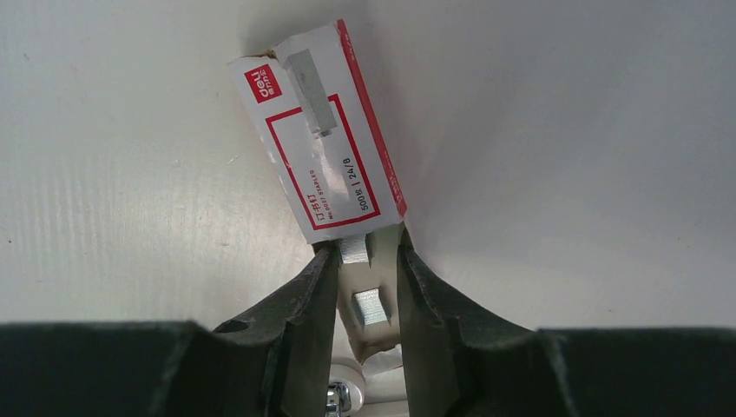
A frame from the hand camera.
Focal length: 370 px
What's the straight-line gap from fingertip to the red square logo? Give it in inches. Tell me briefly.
2.9 inches, roughly.
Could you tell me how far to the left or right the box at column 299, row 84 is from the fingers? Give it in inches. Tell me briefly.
For the box: 0.8 inches left.
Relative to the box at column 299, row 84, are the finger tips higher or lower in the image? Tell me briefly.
In the image, the finger tips appear lower than the box at column 299, row 84.
